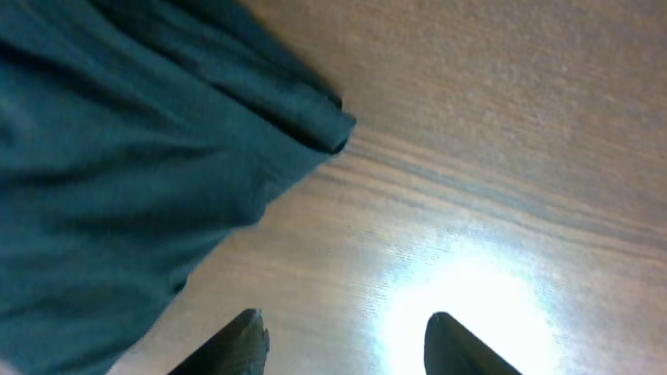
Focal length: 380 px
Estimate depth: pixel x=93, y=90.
21.0 cm
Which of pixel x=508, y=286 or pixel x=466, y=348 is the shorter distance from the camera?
Pixel x=466, y=348
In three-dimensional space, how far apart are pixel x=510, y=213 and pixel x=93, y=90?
26.1 cm
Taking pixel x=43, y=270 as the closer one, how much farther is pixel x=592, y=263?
3.6 cm
